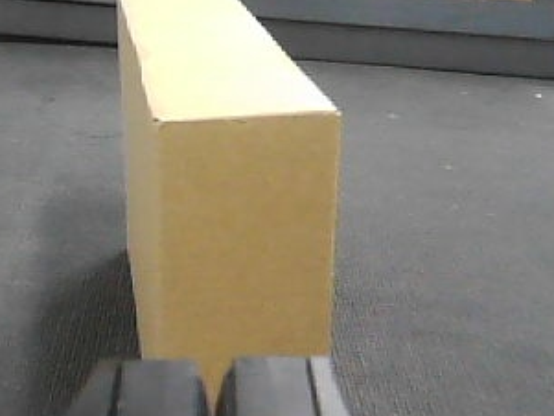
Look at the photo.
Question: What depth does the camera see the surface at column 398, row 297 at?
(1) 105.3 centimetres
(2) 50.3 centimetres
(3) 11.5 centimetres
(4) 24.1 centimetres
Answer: (2) 50.3 centimetres

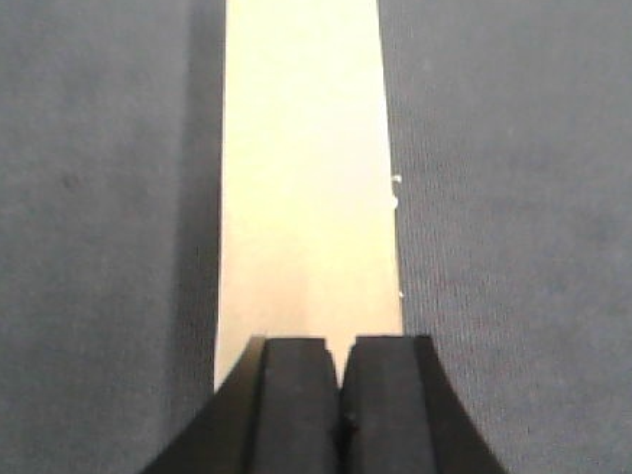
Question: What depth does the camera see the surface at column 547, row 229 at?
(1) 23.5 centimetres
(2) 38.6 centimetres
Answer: (2) 38.6 centimetres

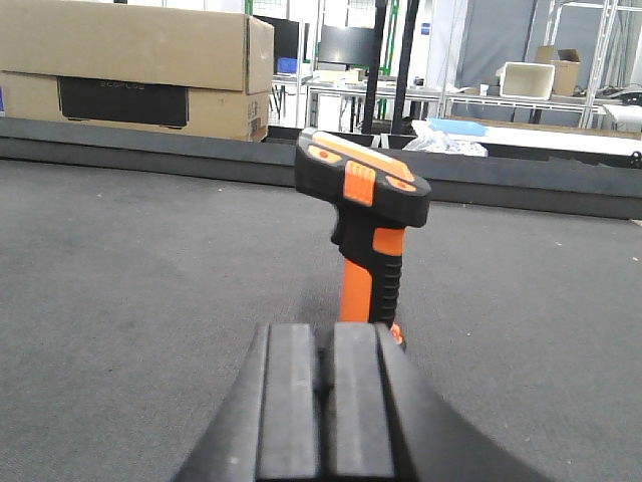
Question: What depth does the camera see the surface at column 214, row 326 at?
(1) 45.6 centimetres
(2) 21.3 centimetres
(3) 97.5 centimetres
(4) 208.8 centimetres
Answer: (1) 45.6 centimetres

